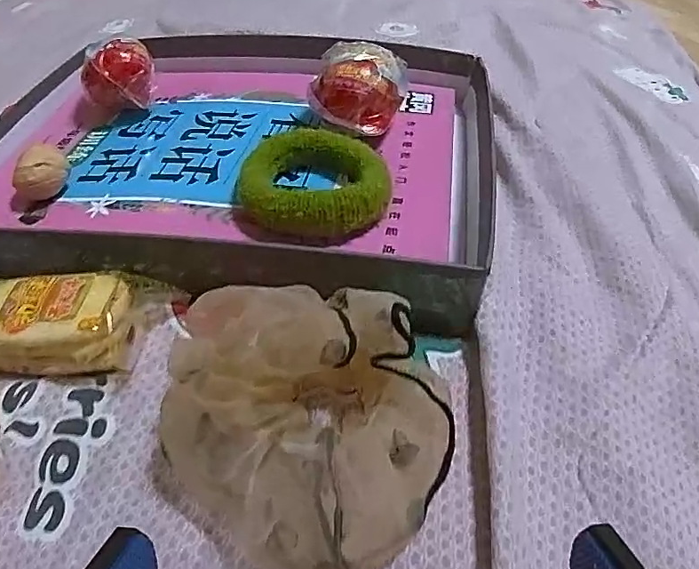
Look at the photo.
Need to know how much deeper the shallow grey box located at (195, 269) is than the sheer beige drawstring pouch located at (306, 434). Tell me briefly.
Roughly 72 mm farther from the camera.
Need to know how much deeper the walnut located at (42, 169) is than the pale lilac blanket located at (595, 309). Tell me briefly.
Roughly 43 mm farther from the camera.
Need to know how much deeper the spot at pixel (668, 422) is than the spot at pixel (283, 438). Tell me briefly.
Roughly 34 mm farther from the camera.
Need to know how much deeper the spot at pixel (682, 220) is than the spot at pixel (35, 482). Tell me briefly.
Roughly 121 mm farther from the camera.
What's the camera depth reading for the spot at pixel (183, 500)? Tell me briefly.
About 152 mm from the camera.
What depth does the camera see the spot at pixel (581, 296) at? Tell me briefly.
226 mm.
